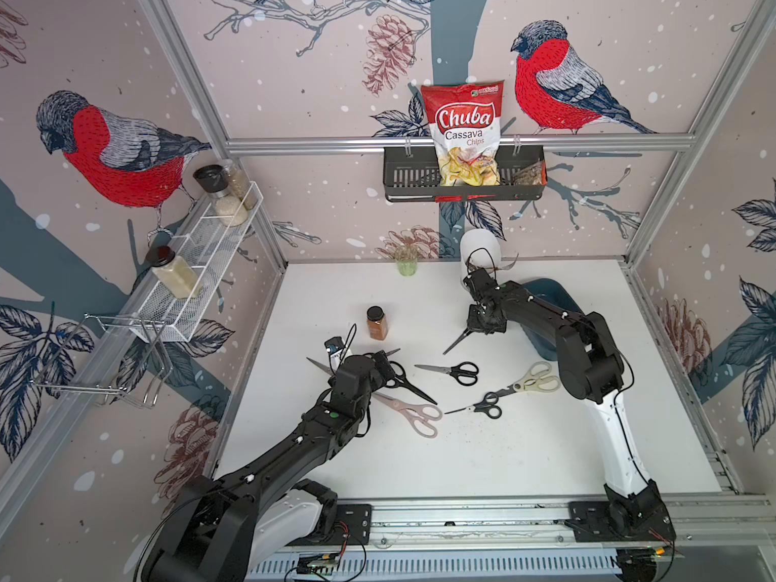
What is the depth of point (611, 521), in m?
0.718
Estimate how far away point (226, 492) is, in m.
0.444
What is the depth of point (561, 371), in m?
0.628
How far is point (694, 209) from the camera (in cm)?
97.9
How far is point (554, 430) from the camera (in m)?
0.873
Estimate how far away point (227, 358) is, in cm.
97.9
